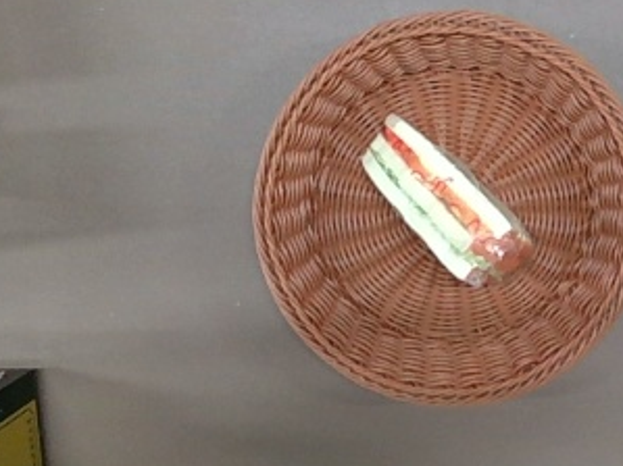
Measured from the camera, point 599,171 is 0.557 m away.
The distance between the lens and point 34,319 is 0.672 m.
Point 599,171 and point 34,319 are 0.448 m apart.
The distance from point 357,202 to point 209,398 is 0.199 m.
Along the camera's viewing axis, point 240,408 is 0.658 m out.
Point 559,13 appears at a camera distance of 0.585 m.
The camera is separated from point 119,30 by 0.630 m.
